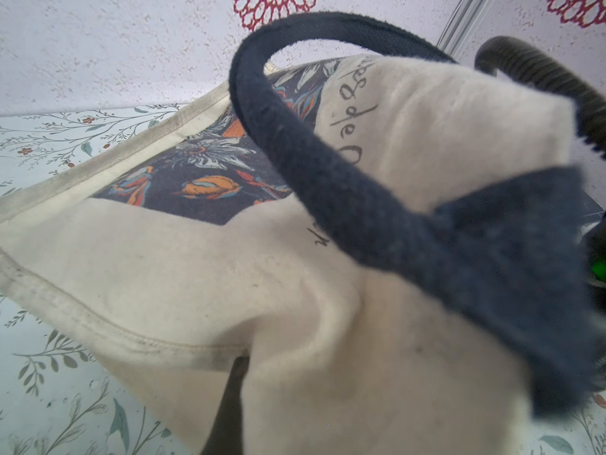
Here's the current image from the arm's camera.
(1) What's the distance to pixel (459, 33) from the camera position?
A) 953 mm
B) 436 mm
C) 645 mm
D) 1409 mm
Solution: C)
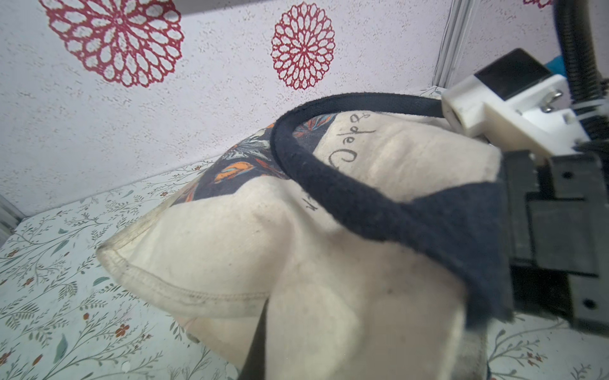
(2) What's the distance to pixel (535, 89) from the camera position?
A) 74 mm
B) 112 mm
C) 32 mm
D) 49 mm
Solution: B)
